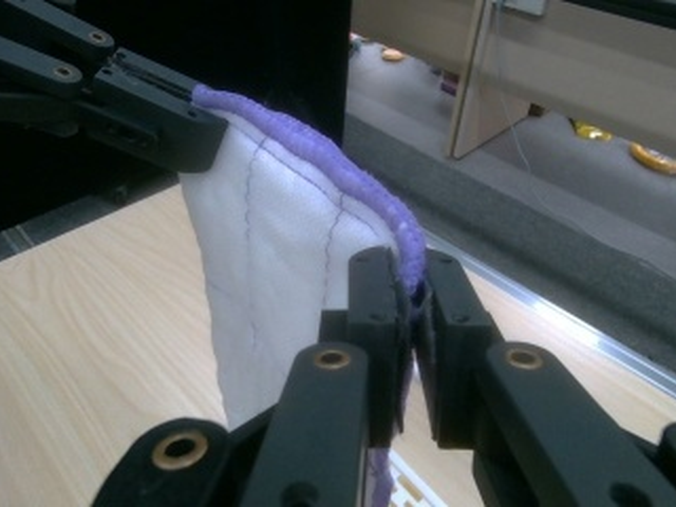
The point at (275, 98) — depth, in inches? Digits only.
59.9

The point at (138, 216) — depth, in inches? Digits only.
22.4

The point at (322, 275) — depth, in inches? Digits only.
5.3

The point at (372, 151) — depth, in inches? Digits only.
71.7

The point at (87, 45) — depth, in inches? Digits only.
5.7

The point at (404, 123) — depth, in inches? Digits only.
77.8

